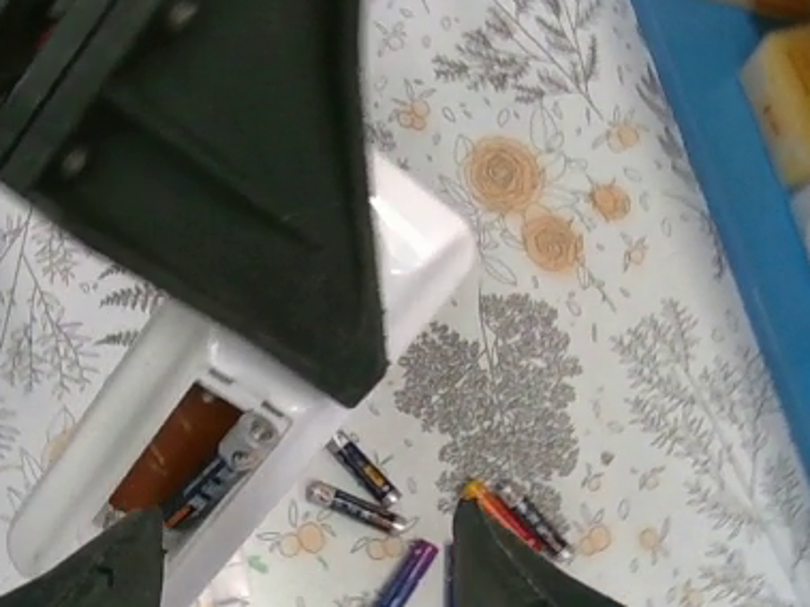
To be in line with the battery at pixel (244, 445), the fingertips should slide 1.4 cm to the left.
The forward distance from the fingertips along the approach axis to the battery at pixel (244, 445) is 3.2 cm.
